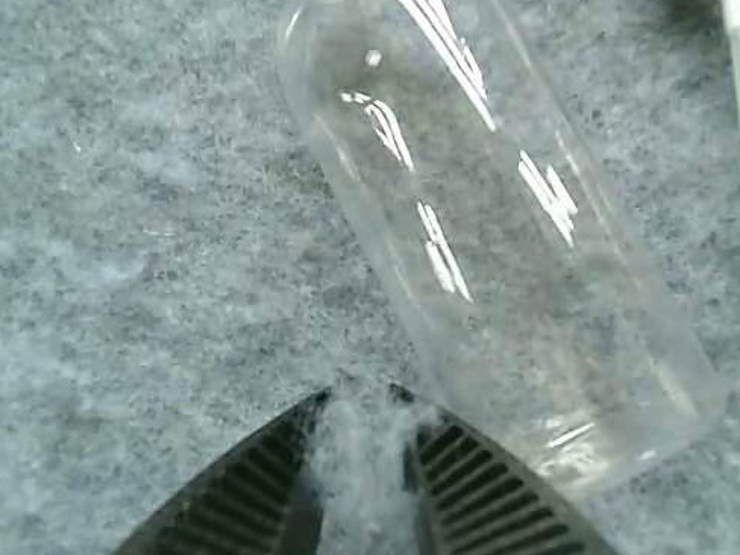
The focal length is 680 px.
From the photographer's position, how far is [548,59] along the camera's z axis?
5.68 inches

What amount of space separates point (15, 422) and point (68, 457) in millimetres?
13

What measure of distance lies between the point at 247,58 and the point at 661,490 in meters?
0.122

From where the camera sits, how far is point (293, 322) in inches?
5.54

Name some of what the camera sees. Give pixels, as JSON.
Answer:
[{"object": "clear bottle", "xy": [492, 229]}]

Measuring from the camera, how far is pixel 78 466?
14.0 cm

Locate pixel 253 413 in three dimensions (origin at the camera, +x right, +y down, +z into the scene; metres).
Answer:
(-0.024, 0.028, 0.139)

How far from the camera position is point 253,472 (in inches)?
4.23

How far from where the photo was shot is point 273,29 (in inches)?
5.90

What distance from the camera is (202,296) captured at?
0.143 metres

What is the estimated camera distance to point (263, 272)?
0.468 ft

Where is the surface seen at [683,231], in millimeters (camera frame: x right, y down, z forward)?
(63, -9, 137)

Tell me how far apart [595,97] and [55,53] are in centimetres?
11.6

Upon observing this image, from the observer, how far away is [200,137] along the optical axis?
14.8 cm

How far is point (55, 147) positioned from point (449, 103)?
3.34 inches
